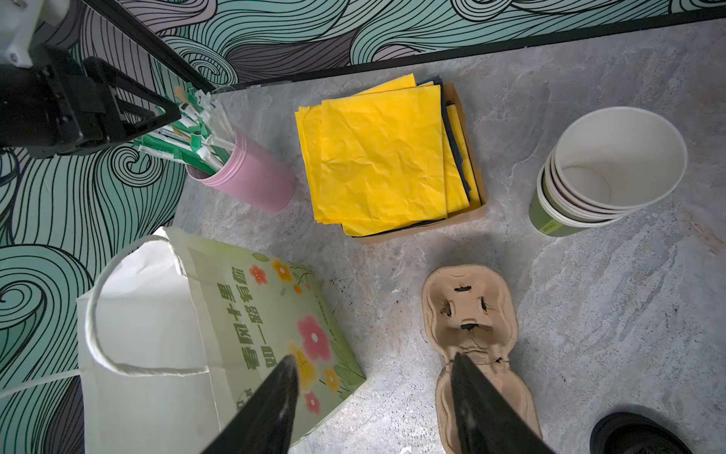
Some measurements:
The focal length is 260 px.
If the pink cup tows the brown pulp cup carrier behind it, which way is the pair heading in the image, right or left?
Left.

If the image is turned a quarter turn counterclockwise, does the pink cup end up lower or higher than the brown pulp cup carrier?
Lower.

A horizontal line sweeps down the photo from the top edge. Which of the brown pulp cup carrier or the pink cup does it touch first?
The pink cup.

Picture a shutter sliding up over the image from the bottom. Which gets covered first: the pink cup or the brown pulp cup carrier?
The brown pulp cup carrier.

